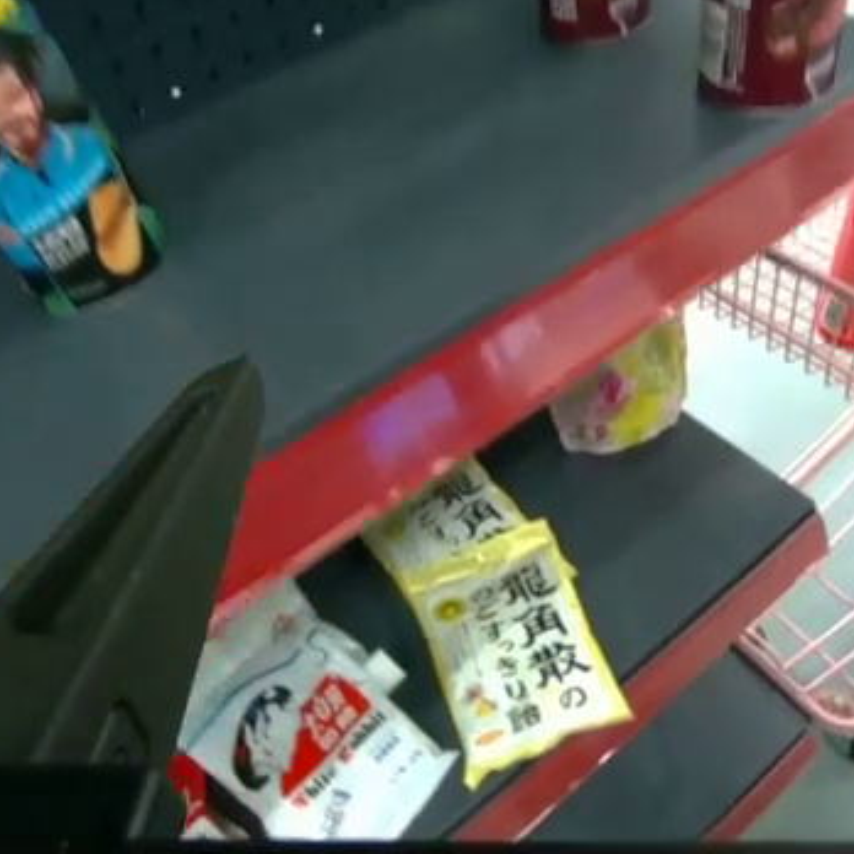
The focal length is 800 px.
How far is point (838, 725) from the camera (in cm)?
98.6
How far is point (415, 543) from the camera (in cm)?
73.8
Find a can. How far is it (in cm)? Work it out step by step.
Pixel: (774, 11)
Opposite edges: (700, 38), (838, 38)
Apparent span = 838 - 700 = 138 px
Physical span ~ 6.3 cm
Depth = focal length * physical span / apparent span = 800 * 6.3 / 138 = 36.5 cm
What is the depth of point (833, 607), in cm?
122.0
